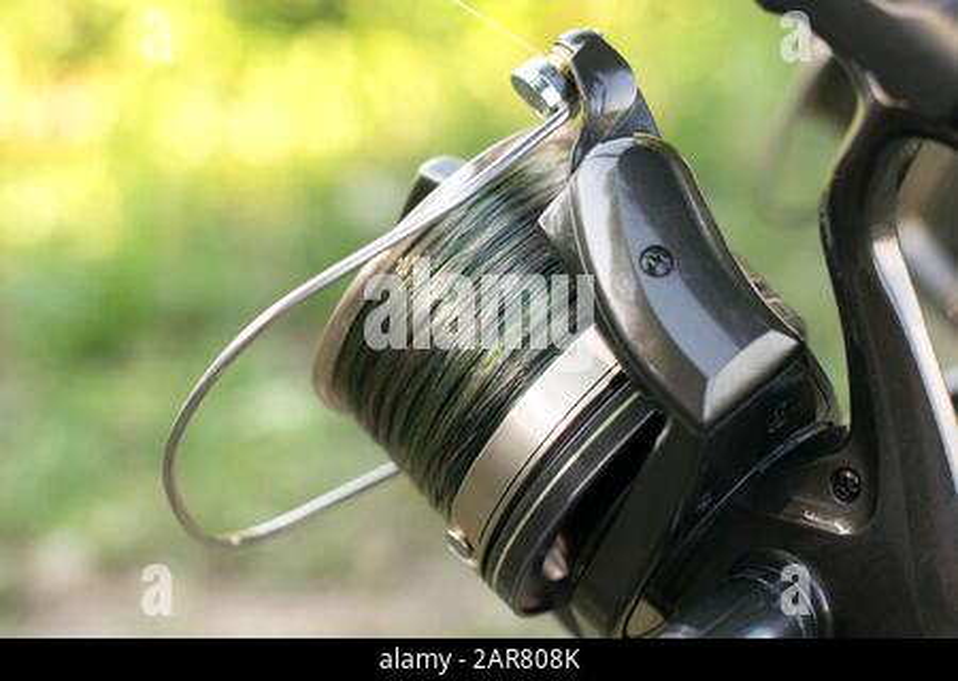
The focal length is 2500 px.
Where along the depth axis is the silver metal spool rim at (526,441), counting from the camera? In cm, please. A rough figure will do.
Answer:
37
